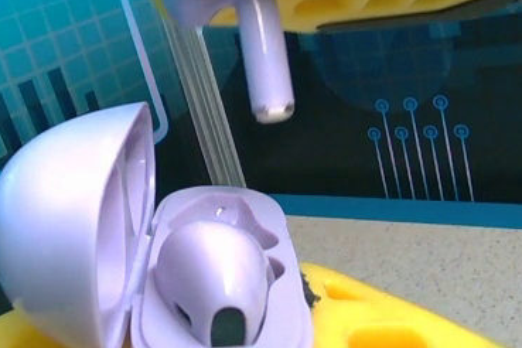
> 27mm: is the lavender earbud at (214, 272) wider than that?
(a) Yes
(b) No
(b) No
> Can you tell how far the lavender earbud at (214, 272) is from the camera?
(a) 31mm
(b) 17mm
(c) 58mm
(c) 58mm
